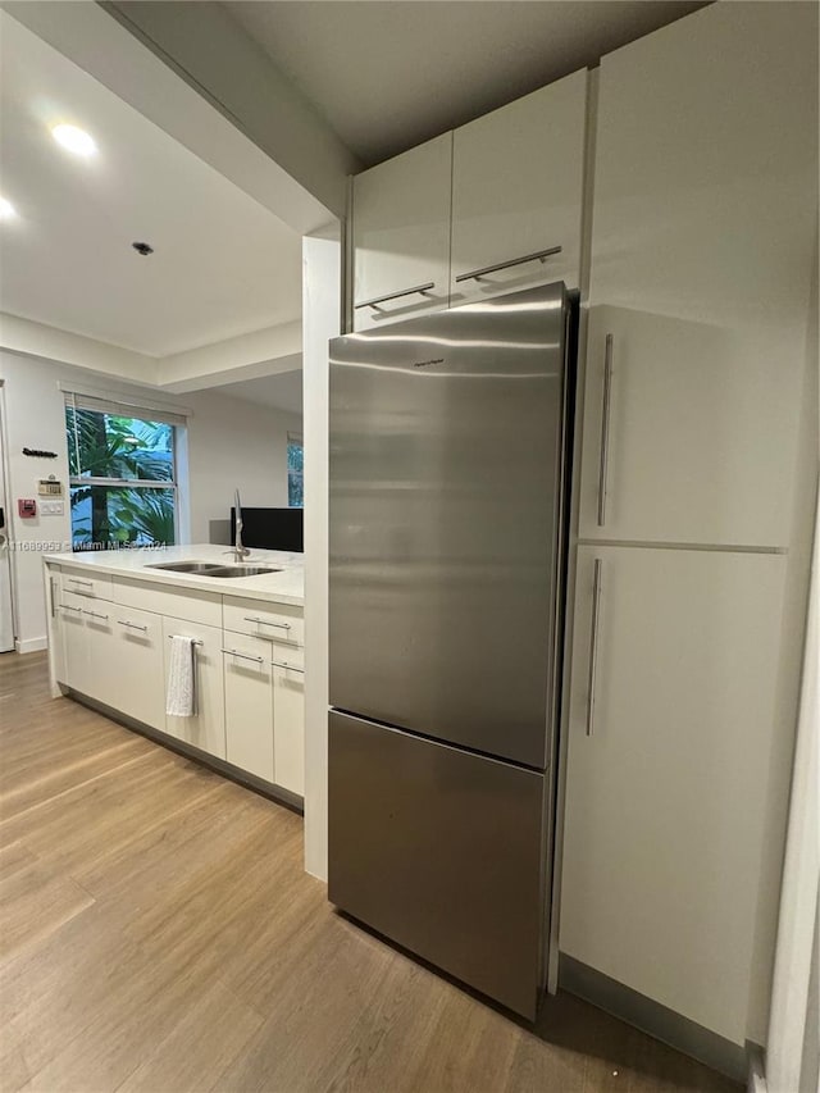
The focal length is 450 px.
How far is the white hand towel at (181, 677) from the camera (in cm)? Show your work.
Edges: (181, 635), (181, 718)
Physical size ≈ 38.5 cm
Apparent size = 718 - 635 = 83 px
Depth = focal length · physical size / apparent size = 450 · 38.5 / 83 = 208.7 cm
